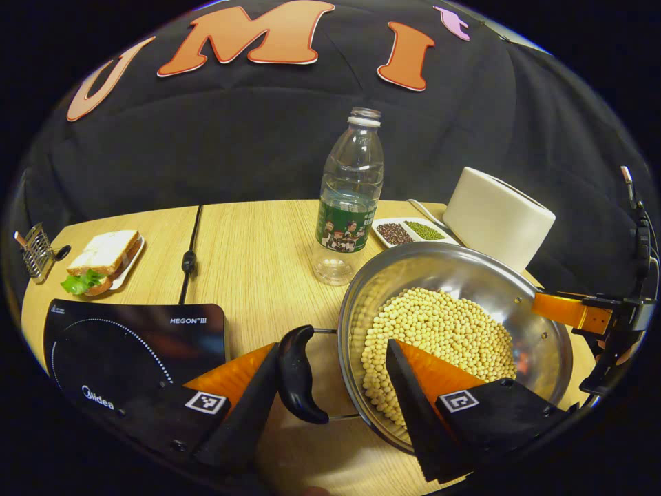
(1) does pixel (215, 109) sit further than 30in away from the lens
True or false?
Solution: false
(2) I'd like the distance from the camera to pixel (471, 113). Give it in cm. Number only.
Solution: 28.0
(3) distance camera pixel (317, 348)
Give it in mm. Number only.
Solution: 194
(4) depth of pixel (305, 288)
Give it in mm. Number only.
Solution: 258
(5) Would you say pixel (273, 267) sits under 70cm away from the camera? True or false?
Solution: true
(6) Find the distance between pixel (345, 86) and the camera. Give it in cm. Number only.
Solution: 26.6
